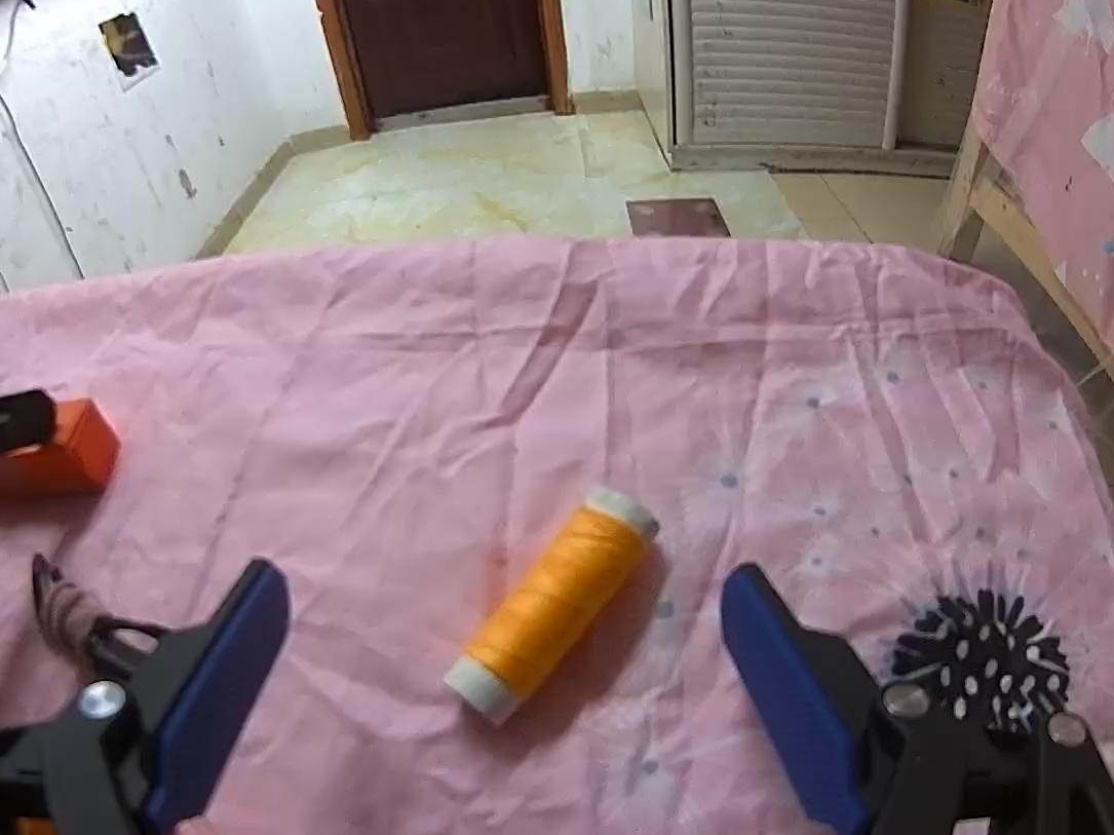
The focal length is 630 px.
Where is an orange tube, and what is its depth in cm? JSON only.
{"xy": [586, 564], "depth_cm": 13.2}
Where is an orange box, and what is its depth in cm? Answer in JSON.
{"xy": [79, 462], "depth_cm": 18.1}
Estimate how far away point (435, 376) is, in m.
0.20
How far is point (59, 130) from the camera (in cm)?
112.8
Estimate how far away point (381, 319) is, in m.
0.22
